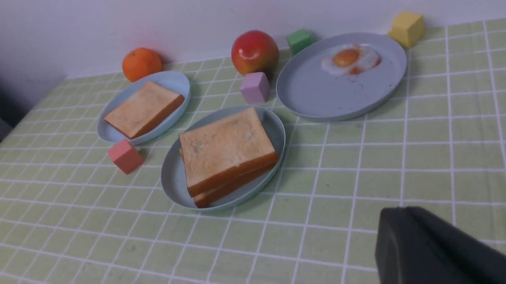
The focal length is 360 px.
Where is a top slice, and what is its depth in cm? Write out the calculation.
Position in the image: (227, 149)
Opposite edges: (184, 166), (265, 132)
Size in the image = √((265 - 184)² + (166 - 132)²) = 88 px
Real size ≈ 11.2 cm
Depth = focal length · real size / size in the image = 360 · 11.2 / 88 = 45.8 cm
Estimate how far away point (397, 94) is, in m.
0.481
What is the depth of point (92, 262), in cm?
46.9
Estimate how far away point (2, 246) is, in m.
0.558
